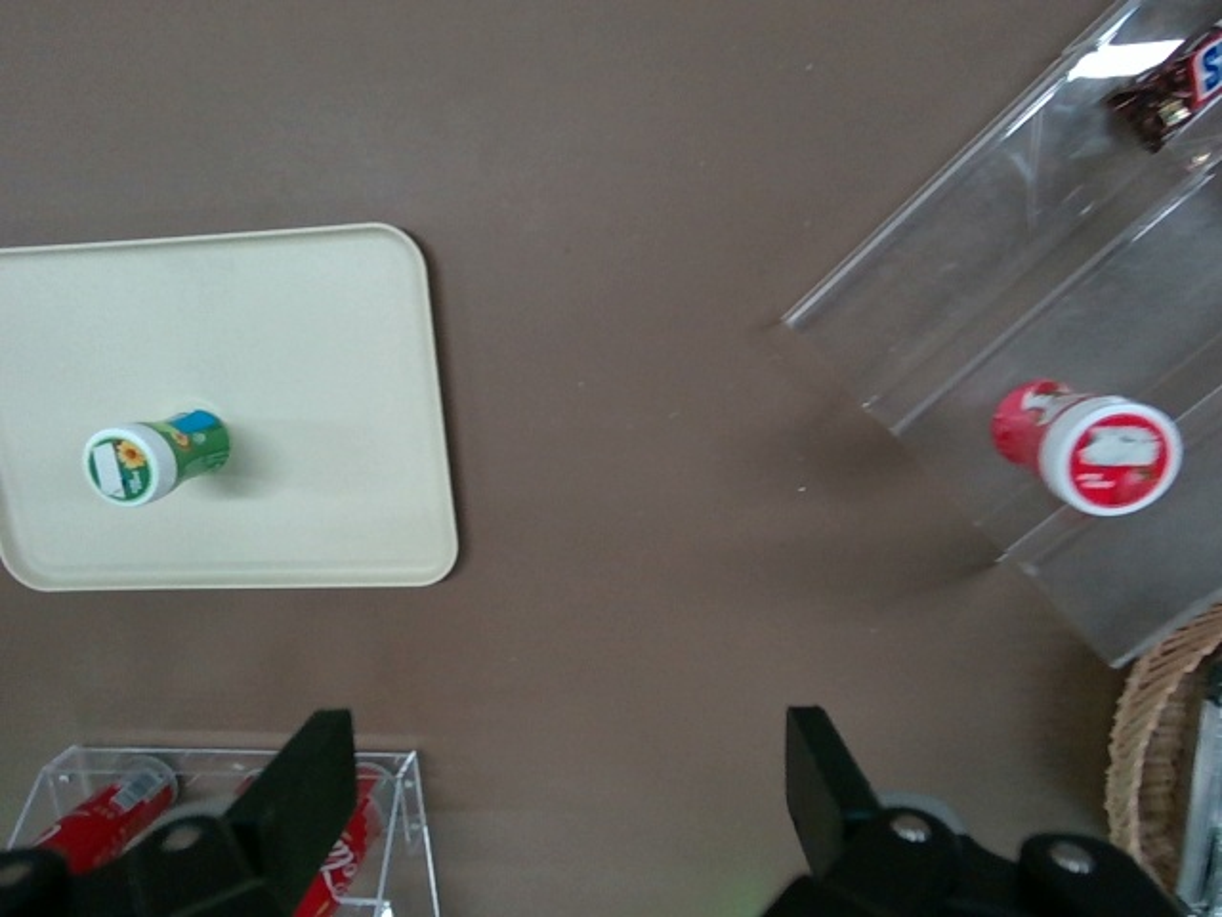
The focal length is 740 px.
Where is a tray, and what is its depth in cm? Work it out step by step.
Pixel: (344, 383)
Edges: (225, 235), (229, 587)
Apparent span = √((229 − 225)² + (587 − 235)²) = 352 px
True span ≈ 27.3 cm
Depth = focal length × true span ÷ apparent span = 740 × 27.3 ÷ 352 = 57.4 cm
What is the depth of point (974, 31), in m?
0.448
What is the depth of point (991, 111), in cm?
45.7
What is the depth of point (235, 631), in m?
0.601
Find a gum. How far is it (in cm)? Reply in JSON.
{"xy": [153, 455], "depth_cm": 47.7}
